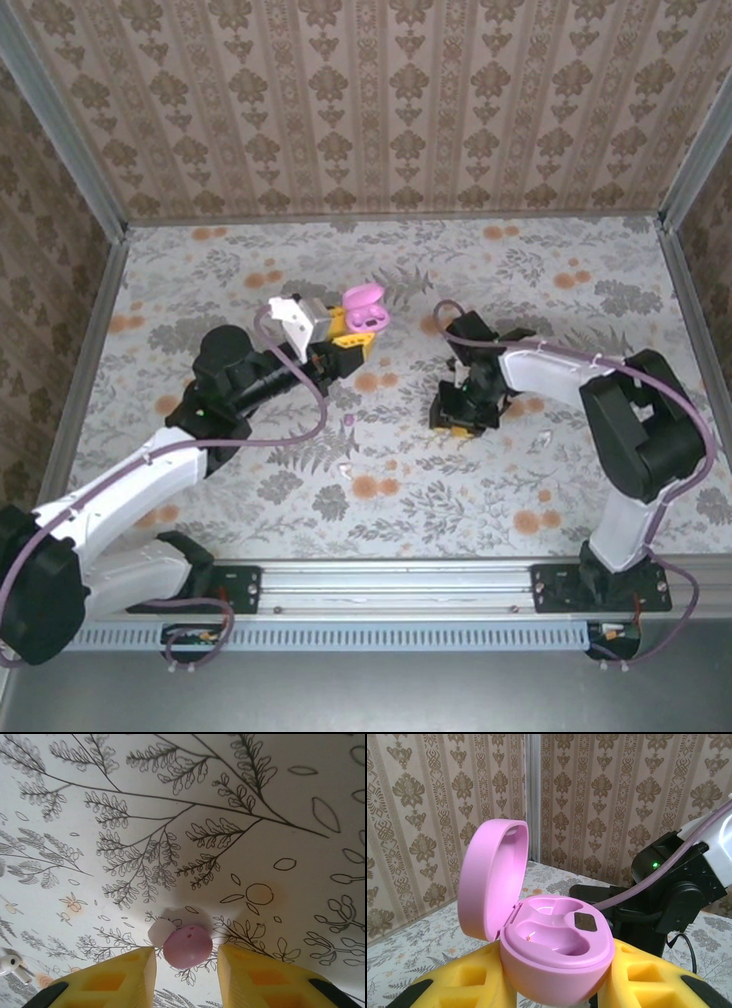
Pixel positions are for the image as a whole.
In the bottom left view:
Operator: What's the z-distance of the white earbud located at x=11, y=965 from the camera? Tell me briefly.
Robot: 0.178m from the camera.
Operator: Which way must you shift to be aligned with the white earbud located at x=11, y=965: left or right? Tell me briefly.
Robot: Going by the photo, left.
Operator: Depth of the pink earbud located at x=188, y=946 from the viewer? Tell me briefly.
Robot: Approximately 0.088m.
Operator: in gripper frame, up/down to the white earbud located at x=11, y=965? Tell me briefly.
Robot: Jog 0.073m down.
Operator: What vertical jog, in the gripper frame, puts the fingertips in line with the pink earbud located at x=188, y=946? Tell me briefly.
Robot: Estimate: 0.007m up.
